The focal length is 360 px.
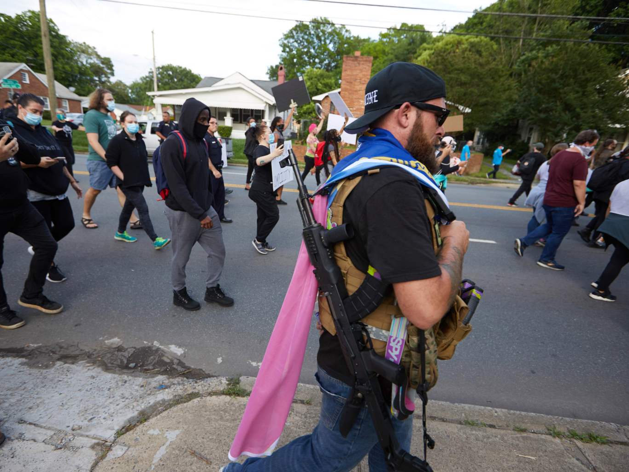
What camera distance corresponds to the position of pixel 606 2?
1081 inches

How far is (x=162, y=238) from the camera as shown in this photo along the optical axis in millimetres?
5272

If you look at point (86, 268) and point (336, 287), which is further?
point (86, 268)

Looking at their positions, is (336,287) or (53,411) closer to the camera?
(336,287)

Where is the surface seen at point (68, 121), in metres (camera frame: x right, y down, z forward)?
(-5.42, -2.53, 7.66)

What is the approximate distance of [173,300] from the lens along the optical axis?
12.1ft

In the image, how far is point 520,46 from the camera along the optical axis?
31.1 m

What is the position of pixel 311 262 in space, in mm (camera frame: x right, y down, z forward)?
(-12, 102, 1391)

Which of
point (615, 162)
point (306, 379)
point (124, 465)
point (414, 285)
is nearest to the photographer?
point (414, 285)

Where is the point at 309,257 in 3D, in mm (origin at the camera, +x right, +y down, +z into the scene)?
(-19, 84, 1396)

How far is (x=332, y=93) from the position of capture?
501 centimetres

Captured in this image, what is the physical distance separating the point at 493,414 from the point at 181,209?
3.05 m

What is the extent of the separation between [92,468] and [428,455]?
187 centimetres

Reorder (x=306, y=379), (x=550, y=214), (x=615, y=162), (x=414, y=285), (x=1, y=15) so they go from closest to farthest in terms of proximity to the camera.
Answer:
(x=414, y=285)
(x=306, y=379)
(x=550, y=214)
(x=615, y=162)
(x=1, y=15)

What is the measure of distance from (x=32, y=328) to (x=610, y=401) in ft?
16.1

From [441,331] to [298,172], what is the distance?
93 cm

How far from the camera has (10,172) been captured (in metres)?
2.89

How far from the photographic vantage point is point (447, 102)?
70.3 feet

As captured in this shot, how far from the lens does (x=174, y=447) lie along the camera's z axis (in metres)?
2.00

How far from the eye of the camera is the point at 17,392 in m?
2.35

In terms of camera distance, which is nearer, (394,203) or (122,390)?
(394,203)

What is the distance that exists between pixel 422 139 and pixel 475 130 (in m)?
33.1

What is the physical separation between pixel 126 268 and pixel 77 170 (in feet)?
26.2
